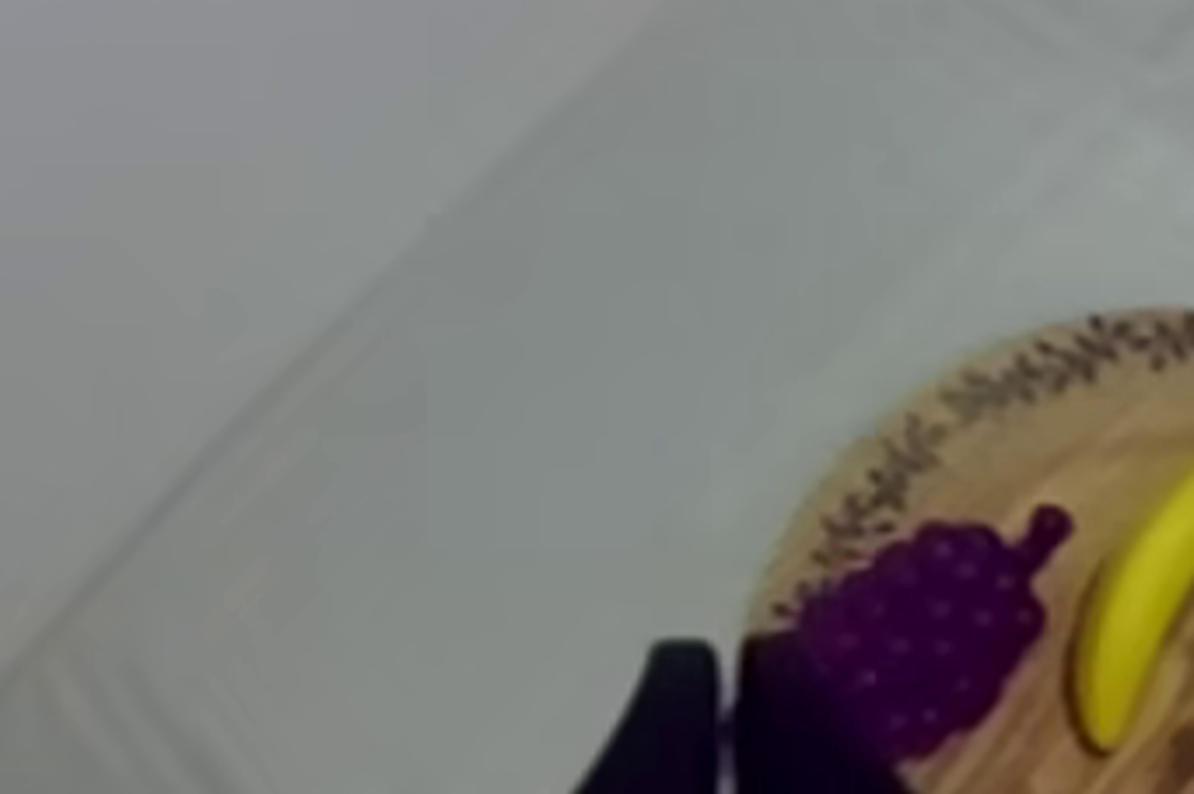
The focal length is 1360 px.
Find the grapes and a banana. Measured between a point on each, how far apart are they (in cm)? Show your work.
Grapes: at (922, 627), depth ≈ 45.0 cm
Banana: at (1174, 543), depth ≈ 45.6 cm
Difference across the image ≈ 9.6 cm
Depth difference = 45.6 − 45.0 = 0.6 cm
Straight-line distance = √(difference across the image² + depth difference²) = √(9.6² + 0.6²) = 9.6 cm
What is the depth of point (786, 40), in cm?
64.1
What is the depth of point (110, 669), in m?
0.57
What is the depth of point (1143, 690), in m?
0.46
